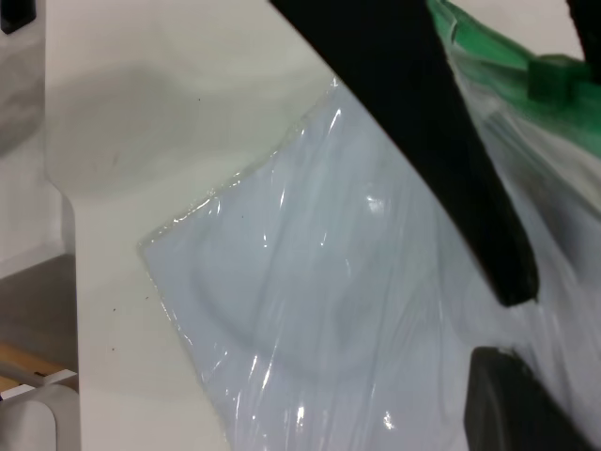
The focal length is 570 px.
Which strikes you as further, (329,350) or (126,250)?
(126,250)

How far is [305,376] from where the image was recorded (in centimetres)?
28.2

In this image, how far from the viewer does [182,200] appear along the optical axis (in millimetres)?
382

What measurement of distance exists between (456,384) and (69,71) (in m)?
0.408

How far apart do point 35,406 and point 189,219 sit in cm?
58.2

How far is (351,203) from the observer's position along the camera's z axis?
1.050 ft

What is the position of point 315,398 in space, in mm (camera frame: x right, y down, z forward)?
(9, 81, 276)

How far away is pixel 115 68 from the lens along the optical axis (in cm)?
47.1

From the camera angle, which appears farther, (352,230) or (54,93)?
(54,93)

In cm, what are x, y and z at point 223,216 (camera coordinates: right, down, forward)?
(-4.6, -0.9, 36.4)

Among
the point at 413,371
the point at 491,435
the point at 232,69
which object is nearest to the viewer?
the point at 491,435

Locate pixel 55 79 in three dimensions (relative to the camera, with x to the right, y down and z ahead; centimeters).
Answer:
(-20.5, -13.0, 49.4)

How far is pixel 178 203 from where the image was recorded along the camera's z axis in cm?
38.2

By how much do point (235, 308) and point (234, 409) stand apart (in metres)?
0.054

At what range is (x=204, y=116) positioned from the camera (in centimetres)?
41.0

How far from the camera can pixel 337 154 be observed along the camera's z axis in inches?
13.60

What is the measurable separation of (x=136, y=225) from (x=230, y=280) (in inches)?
3.62

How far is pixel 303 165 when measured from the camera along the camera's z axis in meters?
0.356

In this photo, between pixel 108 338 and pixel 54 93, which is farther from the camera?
pixel 54 93

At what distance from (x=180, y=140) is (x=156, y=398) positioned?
0.594 ft

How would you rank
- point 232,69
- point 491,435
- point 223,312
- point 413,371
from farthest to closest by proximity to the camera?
point 232,69 → point 223,312 → point 413,371 → point 491,435

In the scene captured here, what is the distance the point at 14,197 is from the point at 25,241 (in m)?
0.098

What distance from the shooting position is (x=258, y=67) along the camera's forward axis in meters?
0.414
